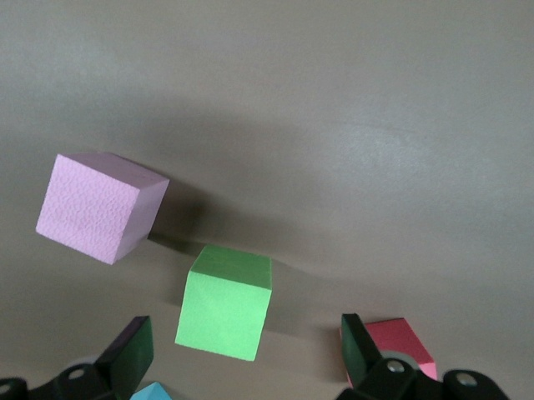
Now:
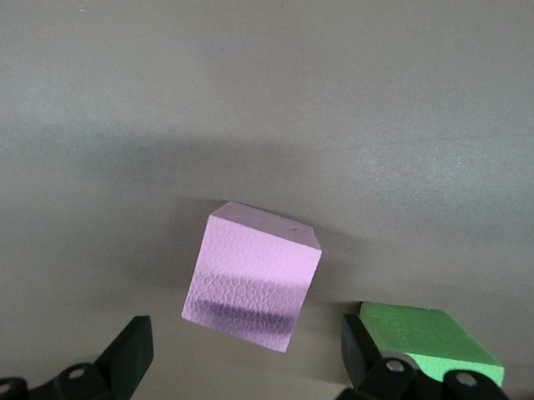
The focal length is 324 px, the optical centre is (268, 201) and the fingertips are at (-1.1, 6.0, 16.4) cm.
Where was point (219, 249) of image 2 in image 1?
[64, 181]
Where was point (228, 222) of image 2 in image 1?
[71, 160]
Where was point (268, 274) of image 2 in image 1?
[100, 203]
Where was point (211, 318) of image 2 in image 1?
[57, 234]
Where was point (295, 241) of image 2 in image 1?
[122, 180]
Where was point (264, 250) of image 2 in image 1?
[97, 184]
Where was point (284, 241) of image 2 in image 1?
[111, 179]
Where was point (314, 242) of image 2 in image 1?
[146, 185]
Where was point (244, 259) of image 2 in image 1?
[82, 190]
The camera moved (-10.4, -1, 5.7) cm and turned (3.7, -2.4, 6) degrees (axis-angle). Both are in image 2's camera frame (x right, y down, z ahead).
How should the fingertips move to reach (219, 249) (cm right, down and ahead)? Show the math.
In image 1: (64, 181)
Lens distortion: small
With the camera's turn undone = (64, 181) rotated by (-3.7, 2.4, -6) degrees = (83, 222)
Disparity in x = 83 - 219 = -136 px
Pixels from centre = 83 - 268 = -185 px
Depth = (focal length · move right - pixels from centre · move ahead) / disparity = (324 · (-10.4) - (-185) · 5.7) / (-136) = (-3369.6 - (-1054.5)) / (-136) = -2315.1 / (-136) = 17.0 cm
Right of the camera = (x - centre x) · depth / focal length = (219 - 268) · 17.0 / 324 = -2.6 cm
Down from the camera = (y - centre y) · depth / focal length = (249 - 201) · 17.0 / 324 = 2.5 cm
From the fingertips = (right, down, depth) - fingertips = (-2.6, 2.5, 17.0) - (-1.1, 6.0, 16.4) = (-1.5, -3.5, 0.6) cm
Is that point where the fingertips would close? no
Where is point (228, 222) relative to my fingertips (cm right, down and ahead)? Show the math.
In image 1: (71, 160)
Lens distortion: small
With the camera's turn undone = (71, 160) rotated by (-3.7, 2.4, -6) degrees = (88, 201)
Disparity in x = 88 - 228 = -140 px
Pixels from centre = 88 - 268 = -180 px
Depth = (focal length · move right - pixels from centre · move ahead) / disparity = (324 · (-10.4) - (-180) · 5.7) / (-140) = (-3369.6 - (-1026)) / (-140) = -2343.6 / (-140) = 16.7 cm
Right of the camera = (x - centre x) · depth / focal length = (228 - 268) · 16.7 / 324 = -2.1 cm
Down from the camera = (y - centre y) · depth / focal length = (222 - 201) · 16.7 / 324 = 1.1 cm
From the fingertips = (right, down, depth) - fingertips = (-2.1, 1.1, 16.7) - (-1.1, 6.0, 16.4) = (-1.0, -4.9, 0.3) cm
Is that point where the fingertips would close? no
